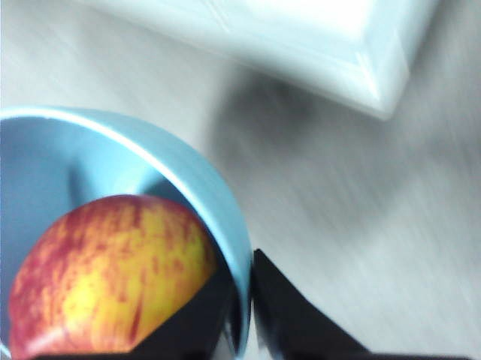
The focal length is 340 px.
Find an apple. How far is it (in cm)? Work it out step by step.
Pixel: (105, 274)
Opposite edges: (13, 282), (215, 267)
Size in pixels = √((215 − 13)² + (282 − 267)²) = 203 px
True size ≈ 5.8 cm
Distance from the camera = focal length × true size / size in pixels = 340 × 5.8 / 203 = 9.7 cm
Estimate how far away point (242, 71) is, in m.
0.198
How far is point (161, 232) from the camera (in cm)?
10.3
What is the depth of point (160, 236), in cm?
10.1
